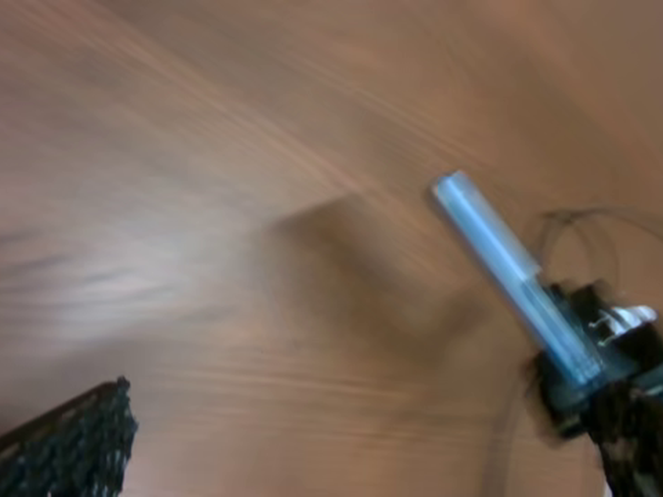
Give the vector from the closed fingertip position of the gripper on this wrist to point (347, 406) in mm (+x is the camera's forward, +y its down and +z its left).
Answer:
(303, 107, -11)

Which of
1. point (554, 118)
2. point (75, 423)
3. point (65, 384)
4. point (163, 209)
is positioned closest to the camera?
point (75, 423)

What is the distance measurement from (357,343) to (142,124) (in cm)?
24.9

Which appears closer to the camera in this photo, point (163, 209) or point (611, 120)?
point (163, 209)

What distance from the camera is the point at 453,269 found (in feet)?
1.555

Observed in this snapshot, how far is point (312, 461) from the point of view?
1.242 ft

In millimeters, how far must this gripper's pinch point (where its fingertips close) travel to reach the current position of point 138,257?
267

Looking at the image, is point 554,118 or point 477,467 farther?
point 554,118

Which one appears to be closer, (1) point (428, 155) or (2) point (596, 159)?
(1) point (428, 155)

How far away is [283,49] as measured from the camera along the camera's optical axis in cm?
38.8

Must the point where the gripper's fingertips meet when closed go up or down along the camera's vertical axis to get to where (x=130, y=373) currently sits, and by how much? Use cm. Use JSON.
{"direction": "down", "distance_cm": 5.2}

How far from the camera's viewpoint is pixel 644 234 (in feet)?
2.259

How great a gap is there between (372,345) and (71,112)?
0.300 meters

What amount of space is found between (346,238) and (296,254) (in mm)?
52

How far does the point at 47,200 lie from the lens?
29.6cm

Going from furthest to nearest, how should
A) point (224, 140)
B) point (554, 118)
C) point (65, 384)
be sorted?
point (554, 118)
point (224, 140)
point (65, 384)

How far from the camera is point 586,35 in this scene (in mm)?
624

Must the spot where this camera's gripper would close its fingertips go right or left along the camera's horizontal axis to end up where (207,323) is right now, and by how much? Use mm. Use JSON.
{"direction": "left", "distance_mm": 96}

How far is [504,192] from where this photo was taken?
0.523 meters

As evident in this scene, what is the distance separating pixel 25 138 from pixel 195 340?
0.173 meters

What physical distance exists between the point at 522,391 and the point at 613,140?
0.416 meters

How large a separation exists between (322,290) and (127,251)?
15.8cm

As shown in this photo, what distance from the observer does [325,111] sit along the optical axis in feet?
1.329

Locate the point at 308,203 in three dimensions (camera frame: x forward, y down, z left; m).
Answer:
(0.391, -0.039, 0.019)

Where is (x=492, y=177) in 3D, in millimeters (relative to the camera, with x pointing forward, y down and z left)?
(514, -83, -187)

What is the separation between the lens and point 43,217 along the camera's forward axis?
295 millimetres

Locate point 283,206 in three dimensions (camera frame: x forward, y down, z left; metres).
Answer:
(0.379, -0.035, 0.040)
